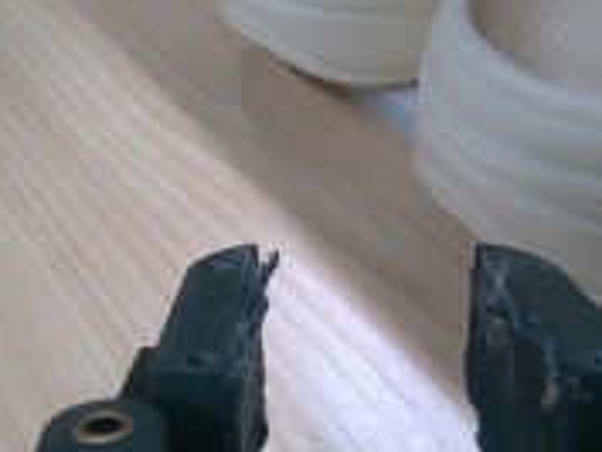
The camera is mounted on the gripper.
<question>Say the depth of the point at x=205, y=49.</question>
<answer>266 millimetres</answer>
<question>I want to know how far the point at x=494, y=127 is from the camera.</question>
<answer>140 millimetres</answer>
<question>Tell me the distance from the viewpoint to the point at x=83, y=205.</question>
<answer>225 millimetres</answer>
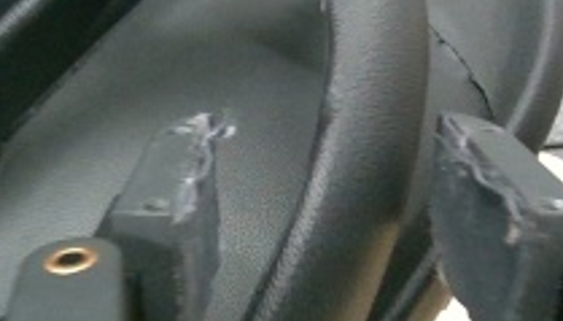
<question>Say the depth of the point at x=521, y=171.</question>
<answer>81 millimetres</answer>
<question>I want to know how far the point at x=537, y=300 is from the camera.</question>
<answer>74 millimetres</answer>
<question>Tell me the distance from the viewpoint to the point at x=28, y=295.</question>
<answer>63 millimetres</answer>
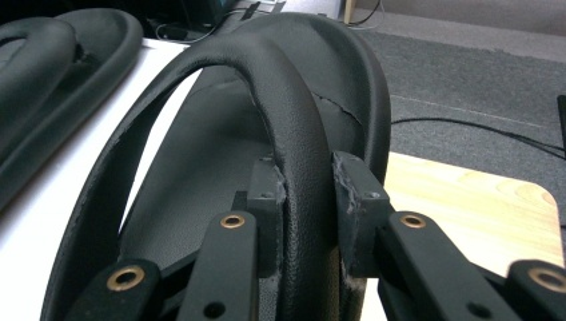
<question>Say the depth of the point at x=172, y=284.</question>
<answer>63 millimetres</answer>
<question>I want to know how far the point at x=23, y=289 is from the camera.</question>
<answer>319 millimetres</answer>
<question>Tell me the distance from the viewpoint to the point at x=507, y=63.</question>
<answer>1260 millimetres</answer>
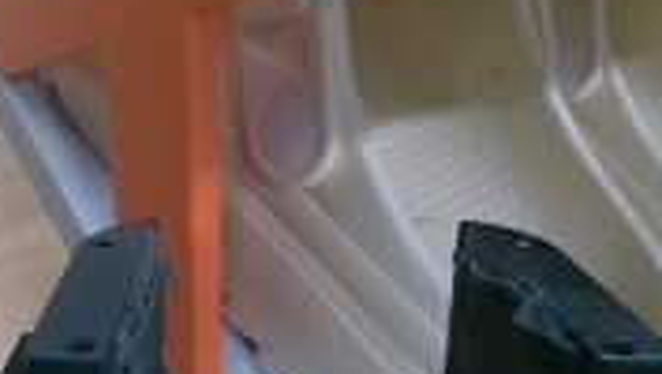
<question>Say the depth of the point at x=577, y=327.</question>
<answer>81 millimetres</answer>
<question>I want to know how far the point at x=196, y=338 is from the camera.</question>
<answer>169 millimetres</answer>
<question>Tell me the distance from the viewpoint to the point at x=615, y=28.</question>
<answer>288 millimetres</answer>
